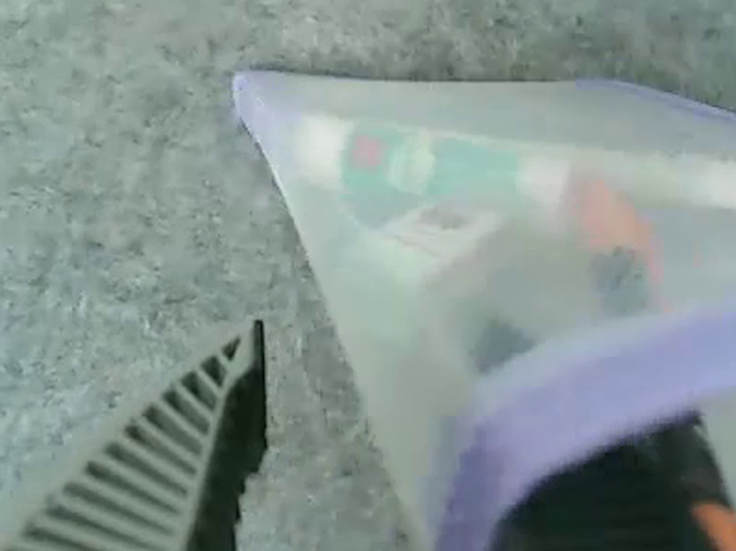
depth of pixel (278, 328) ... 28 centimeters
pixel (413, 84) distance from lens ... 28 centimeters
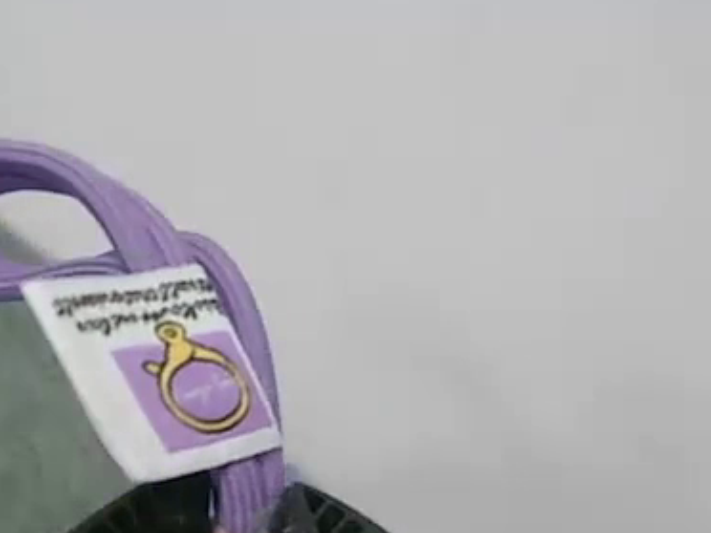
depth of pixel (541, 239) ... 35 centimeters
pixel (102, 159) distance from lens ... 43 centimeters
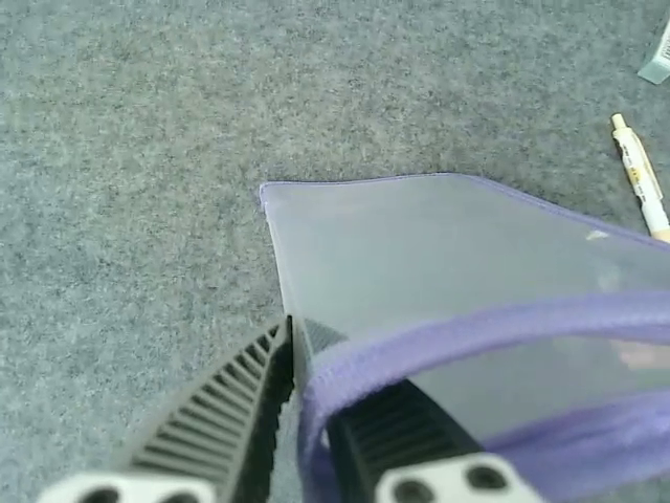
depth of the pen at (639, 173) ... 29 centimeters
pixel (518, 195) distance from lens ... 29 centimeters
